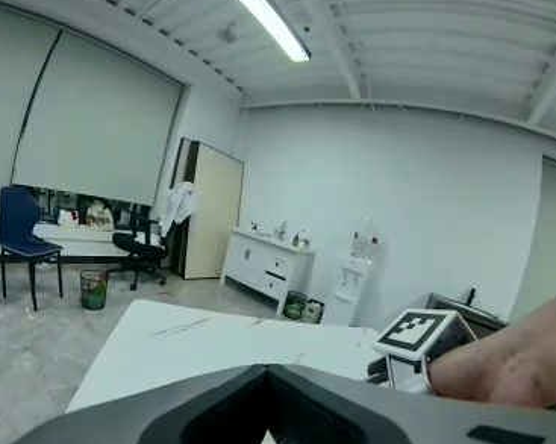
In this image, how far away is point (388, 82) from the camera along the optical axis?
259.1 cm

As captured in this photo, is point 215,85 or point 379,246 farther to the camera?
point 215,85

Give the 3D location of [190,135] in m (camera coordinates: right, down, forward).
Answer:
(-1.303, -1.331, 3.276)

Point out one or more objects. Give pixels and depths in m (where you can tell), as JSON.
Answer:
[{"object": "bin", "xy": [93, 290], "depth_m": 1.460}, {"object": "blue chair", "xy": [21, 231]}]

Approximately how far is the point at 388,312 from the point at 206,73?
4.225 metres

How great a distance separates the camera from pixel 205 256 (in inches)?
127.13

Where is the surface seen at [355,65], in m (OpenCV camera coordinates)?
(0.898, -1.833, 2.412)

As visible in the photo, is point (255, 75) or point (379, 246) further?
point (255, 75)

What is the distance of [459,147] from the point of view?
7.612 ft

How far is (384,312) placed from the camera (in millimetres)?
2513

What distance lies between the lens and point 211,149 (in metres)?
3.347

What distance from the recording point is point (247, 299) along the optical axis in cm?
289.9

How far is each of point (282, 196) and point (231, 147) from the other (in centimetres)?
138.0

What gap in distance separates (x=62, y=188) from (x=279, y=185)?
9.647 ft

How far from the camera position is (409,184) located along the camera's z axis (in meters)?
2.584

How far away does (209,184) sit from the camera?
333.1 centimetres

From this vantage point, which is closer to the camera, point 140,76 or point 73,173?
point 73,173

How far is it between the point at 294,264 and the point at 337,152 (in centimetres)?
164.0
